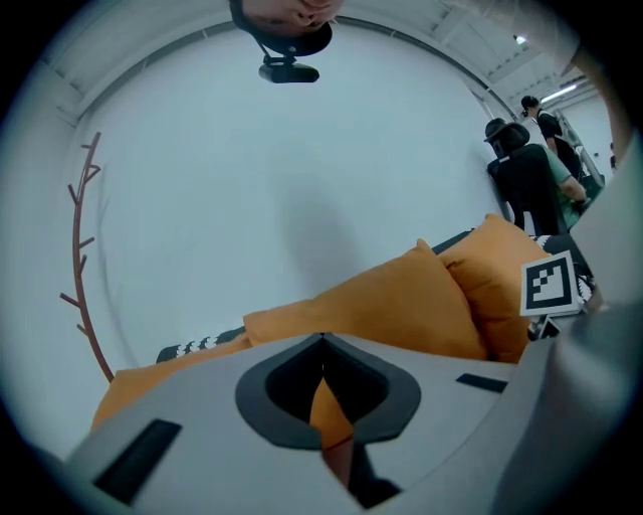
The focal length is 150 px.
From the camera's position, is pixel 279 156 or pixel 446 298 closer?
pixel 446 298

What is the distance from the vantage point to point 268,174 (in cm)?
46.3

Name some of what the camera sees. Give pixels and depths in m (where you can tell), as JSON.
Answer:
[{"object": "bare brown branch", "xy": [83, 263]}, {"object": "white wall", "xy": [302, 182], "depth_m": 0.484}]

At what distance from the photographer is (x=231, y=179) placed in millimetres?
442

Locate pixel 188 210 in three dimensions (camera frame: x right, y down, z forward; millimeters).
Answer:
(-466, -166, 419)

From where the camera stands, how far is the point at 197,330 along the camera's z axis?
1.473 feet

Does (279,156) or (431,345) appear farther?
(279,156)

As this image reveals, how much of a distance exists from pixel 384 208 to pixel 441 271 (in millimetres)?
325

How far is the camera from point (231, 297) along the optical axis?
471 mm

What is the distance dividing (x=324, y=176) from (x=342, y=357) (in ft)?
1.772

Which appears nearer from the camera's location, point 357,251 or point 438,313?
point 438,313

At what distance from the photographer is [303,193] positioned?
19.18 inches

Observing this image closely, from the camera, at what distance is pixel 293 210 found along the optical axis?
48.6 centimetres

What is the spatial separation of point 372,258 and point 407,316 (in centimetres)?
31.3

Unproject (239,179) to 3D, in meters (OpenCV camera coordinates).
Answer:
(-0.278, -0.269, 0.447)

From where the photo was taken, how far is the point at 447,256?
33.7 centimetres

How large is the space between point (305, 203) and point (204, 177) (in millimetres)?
382

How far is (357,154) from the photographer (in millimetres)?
511
